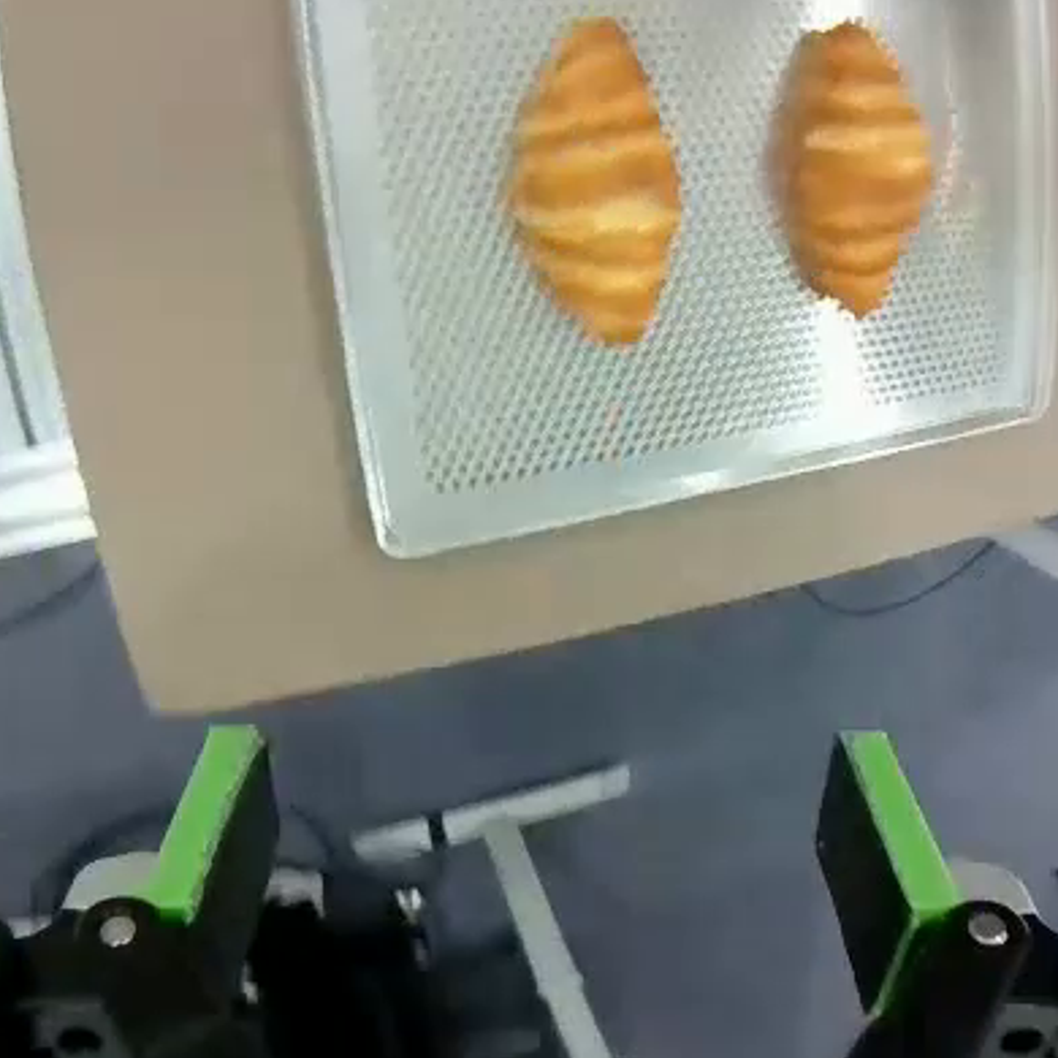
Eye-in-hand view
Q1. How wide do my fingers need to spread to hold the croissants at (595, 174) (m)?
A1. ~0.073 m

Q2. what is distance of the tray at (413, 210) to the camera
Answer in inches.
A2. ~16.5 in

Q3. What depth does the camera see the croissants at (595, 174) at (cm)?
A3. ~39.2 cm

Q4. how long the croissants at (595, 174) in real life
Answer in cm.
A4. ~14.5 cm

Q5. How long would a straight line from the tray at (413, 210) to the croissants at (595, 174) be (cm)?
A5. ~8.4 cm

